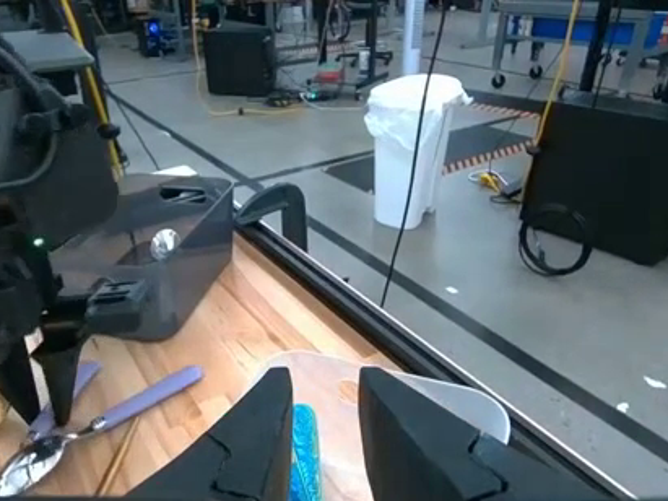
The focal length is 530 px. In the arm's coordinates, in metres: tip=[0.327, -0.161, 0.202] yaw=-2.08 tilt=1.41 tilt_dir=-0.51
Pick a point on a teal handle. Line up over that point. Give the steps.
Teal handle: pixel (306, 464)
Going straight down, the gripper lands: below the image
Error right in the image ≈ -0.005 m
Error up in the image ≈ 0.128 m
Image right, in the arm's axes = (cos(yaw), sin(yaw)) = (cos(-2.08), sin(-2.08)) = (-0.487, -0.873)
Image up, in the arm's axes = (-sin(yaw), cos(yaw)) = (0.873, -0.487)
Move = error right * image right + error up * image up = -0.005 * (-0.487, -0.873) + 0.128 * (0.873, -0.487) = (0.114, -0.058) m
New position = tip + move = (0.327, -0.161) + (0.114, -0.058) = (0.441, -0.219) m
Length of the move = sqrt(0.114^2 + (-0.058)^2) = 0.128 m
Lined up already (within 0.02 m)? 0.128 >= 0.02, so no
